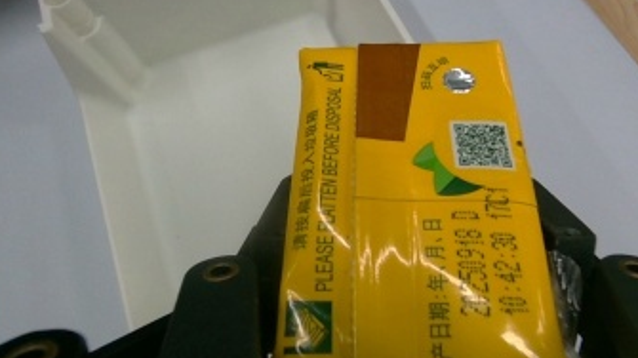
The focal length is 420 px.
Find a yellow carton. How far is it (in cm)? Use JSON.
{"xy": [418, 313], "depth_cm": 6.8}
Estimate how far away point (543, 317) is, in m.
0.067
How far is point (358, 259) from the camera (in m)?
0.072
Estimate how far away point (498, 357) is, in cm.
6.5
